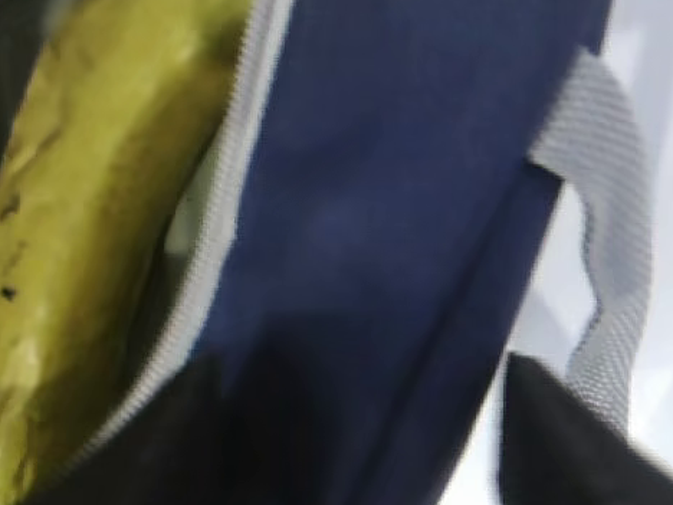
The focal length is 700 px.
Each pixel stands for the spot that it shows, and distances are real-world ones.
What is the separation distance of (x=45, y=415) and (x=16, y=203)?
46 millimetres

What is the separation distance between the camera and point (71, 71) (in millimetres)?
148

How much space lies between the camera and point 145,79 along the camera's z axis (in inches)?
5.78

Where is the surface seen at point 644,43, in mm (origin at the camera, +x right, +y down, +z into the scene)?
(96, -65, 217)

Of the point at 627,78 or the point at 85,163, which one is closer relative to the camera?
the point at 85,163

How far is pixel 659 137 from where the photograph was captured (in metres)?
0.219

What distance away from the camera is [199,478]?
0.101 m

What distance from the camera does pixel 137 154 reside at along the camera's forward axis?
15.2 centimetres

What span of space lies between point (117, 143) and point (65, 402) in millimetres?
58

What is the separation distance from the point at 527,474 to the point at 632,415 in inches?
5.77

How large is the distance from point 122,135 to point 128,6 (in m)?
0.026

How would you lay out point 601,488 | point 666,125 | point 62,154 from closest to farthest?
point 601,488 < point 62,154 < point 666,125

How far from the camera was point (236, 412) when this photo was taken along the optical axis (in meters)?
0.120

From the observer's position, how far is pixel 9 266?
15.2cm

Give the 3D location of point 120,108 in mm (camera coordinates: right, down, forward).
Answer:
(-45, -30, 148)

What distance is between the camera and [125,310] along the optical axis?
166 mm

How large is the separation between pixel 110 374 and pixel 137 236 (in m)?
0.034

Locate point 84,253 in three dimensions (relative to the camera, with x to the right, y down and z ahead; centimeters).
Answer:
(-5.4, 0.0, 15.3)

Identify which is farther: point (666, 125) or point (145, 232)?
point (666, 125)

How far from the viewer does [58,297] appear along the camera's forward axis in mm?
153

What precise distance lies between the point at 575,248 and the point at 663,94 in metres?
0.054

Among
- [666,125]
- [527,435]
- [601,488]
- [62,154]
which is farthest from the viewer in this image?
[666,125]

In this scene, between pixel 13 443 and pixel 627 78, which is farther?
pixel 627 78
